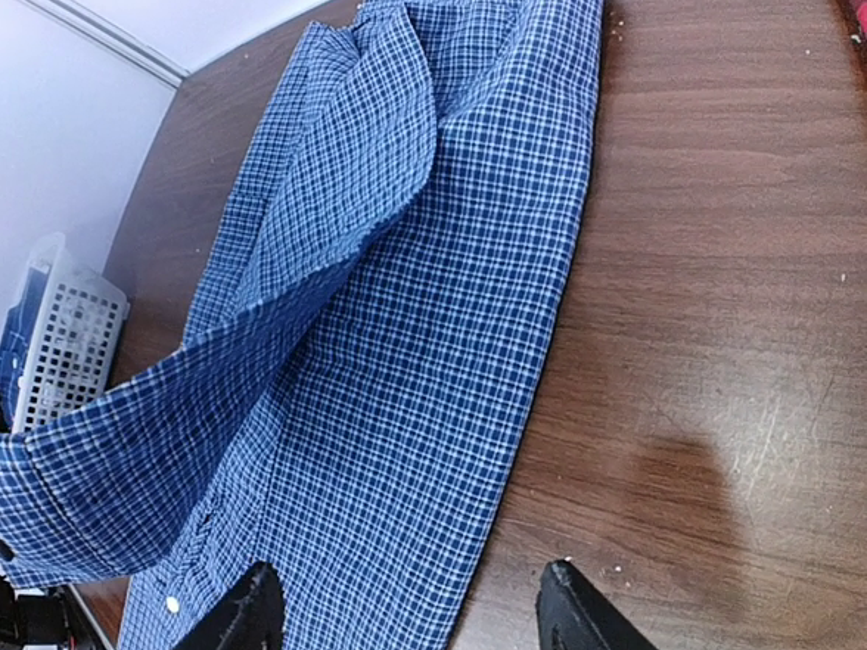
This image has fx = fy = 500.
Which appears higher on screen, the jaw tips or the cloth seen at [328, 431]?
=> The cloth seen at [328, 431].
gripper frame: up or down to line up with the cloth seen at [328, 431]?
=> Down.
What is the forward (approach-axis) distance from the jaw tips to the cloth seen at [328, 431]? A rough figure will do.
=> 6 inches.
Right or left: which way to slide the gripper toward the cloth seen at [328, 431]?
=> Left.
